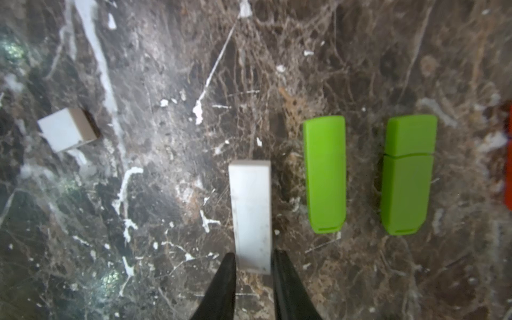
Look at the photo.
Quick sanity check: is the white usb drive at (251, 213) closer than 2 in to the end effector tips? Yes.
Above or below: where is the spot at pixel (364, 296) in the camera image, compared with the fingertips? Below.
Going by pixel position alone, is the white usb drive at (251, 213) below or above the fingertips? Above.
